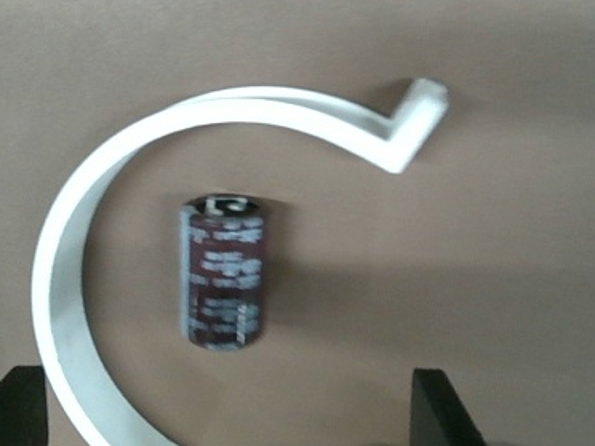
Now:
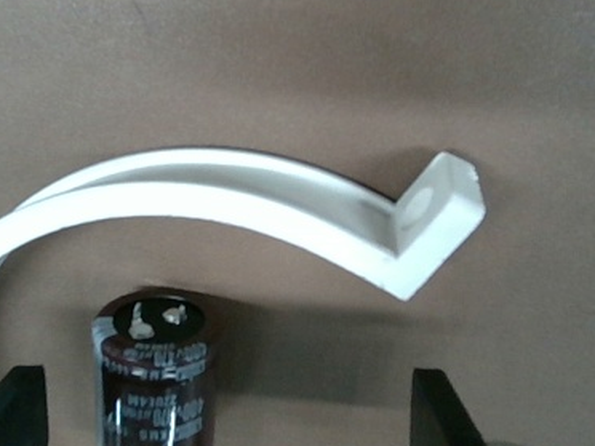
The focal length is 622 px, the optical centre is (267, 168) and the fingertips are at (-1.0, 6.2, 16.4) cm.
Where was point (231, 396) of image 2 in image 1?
[279, 276]
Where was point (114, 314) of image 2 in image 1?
[196, 204]
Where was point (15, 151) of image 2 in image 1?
[122, 97]
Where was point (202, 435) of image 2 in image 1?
[260, 291]
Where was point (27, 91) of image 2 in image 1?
[131, 54]
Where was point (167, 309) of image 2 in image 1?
[232, 203]
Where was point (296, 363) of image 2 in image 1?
[325, 247]
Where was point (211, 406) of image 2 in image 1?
[266, 273]
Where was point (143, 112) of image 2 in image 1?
[212, 64]
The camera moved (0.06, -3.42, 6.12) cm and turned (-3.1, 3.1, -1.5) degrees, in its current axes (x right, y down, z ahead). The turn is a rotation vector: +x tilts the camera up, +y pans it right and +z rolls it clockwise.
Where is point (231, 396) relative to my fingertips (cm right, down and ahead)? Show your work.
Same point in image 1: (279, 276)
Lens distortion: small
With the camera's turn undone = (279, 276) rotated by (3.1, -3.1, 1.5) degrees = (243, 242)
Parallax in y = 242 - 396 = -154 px
Pixels from centre = 242 - 168 = 74 px
Depth = (focal length × move down - pixels from centre × move ahead) / parallax = (622 × (-3.42) - 74 × 6.12) / (-154) = (-2127.24 - 452.88) / (-154) = -2580.12 / (-154) = 16.8 cm
Right of the camera = (x - centre x) × depth / focal length = (231 - 267) × 16.8 / 622 = -1.0 cm
Down from the camera = (y - centre y) × depth / focal length = (396 - 168) × 16.8 / 622 = 6.2 cm
From the fingertips = (right, down, depth) - fingertips = (-1.0, 6.2, 16.8) - (-1.0, 6.2, 16.4) = (0.0, 0.0, 0.4) cm
Is that point where the fingertips would close? yes
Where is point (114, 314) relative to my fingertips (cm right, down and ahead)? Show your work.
Same point in image 1: (196, 204)
Lens distortion: small
With the camera's turn undone = (196, 204) rotated by (3.1, -3.1, 1.5) degrees = (161, 168)
Parallax in y = 168 - 314 = -146 px
Pixels from centre = 168 - 168 = 0 px
Depth = (focal length × move down - pixels from centre × move ahead) / parallax = (622 × (-3.42) - 0 × 6.12) / (-146) = (-2127.24 - 0) / (-146) = -2127.24 / (-146) = 14.6 cm
Right of the camera = (x - centre x) × depth / focal length = (114 - 267) × 14.6 / 622 = -3.6 cm
Down from the camera = (y - centre y) × depth / focal length = (314 - 168) × 14.6 / 622 = 3.4 cm
From the fingertips = (right, down, depth) - fingertips = (-3.6, 3.4, 14.6) - (-1.0, 6.2, 16.4) = (-2.6, -2.8, -1.8) cm
Is that point where the fingertips would close? no
